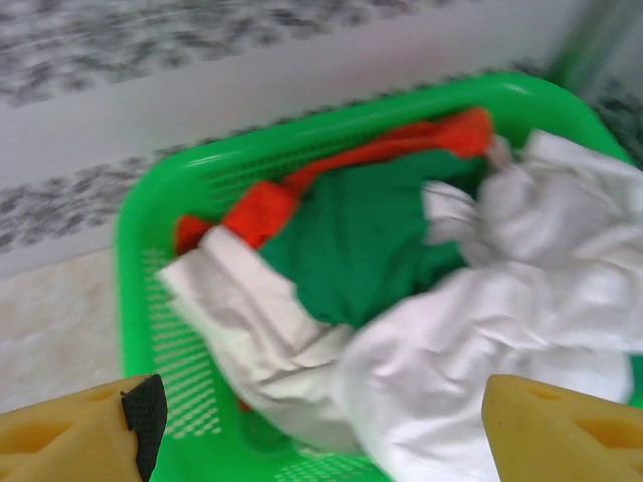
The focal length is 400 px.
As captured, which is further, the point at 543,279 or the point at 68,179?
the point at 68,179

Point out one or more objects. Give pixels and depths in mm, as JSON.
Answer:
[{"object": "green plastic basket", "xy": [136, 231], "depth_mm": 283}]

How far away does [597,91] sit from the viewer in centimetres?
32.4

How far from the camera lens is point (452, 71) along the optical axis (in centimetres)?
31.7

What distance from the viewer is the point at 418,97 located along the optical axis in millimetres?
318

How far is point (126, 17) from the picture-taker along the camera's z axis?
213 millimetres

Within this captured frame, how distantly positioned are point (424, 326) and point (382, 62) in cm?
19.2

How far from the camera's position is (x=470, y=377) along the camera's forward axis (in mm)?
206

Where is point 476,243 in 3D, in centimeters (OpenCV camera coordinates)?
(10.3, -0.1, 26.2)

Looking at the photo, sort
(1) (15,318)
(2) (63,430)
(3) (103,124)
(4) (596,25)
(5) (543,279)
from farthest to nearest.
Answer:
1. (1) (15,318)
2. (4) (596,25)
3. (3) (103,124)
4. (5) (543,279)
5. (2) (63,430)

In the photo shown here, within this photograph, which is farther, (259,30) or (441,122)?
(441,122)

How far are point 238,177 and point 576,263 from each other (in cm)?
24.4

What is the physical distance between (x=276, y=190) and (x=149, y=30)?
133 mm

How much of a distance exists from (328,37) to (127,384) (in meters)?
0.245

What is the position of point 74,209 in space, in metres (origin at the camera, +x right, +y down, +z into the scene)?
(-0.207, -0.030, 0.328)

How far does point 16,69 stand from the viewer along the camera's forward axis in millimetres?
220

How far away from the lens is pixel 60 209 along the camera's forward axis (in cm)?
32.3

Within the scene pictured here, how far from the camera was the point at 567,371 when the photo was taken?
200mm
